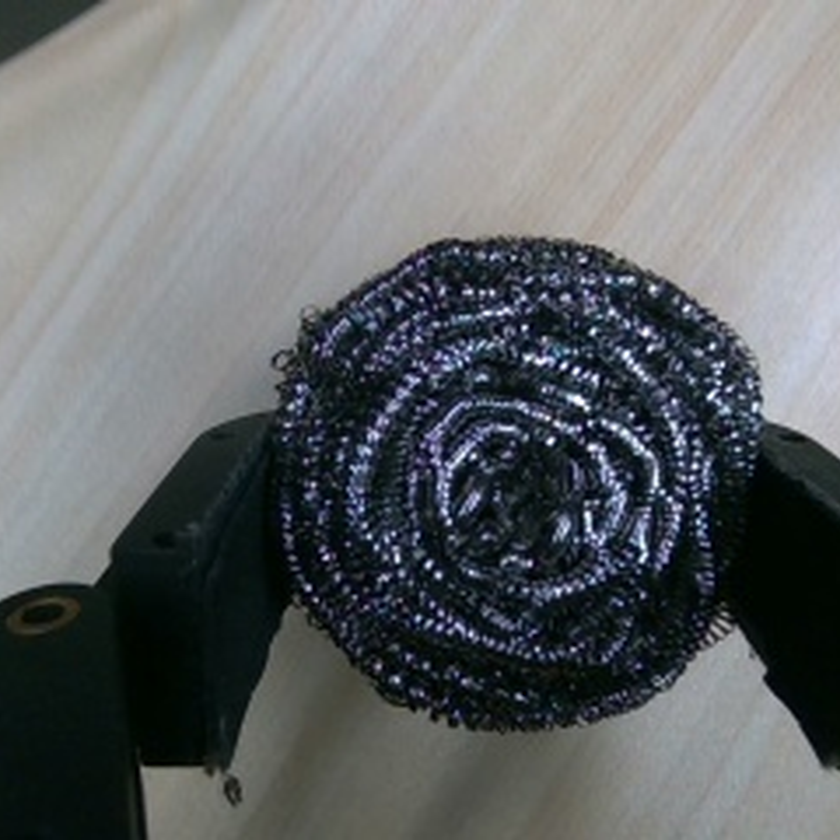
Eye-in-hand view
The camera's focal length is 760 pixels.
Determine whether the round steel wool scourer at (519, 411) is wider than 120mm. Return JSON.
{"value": false}

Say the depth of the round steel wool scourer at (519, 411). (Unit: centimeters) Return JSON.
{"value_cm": 7.3}

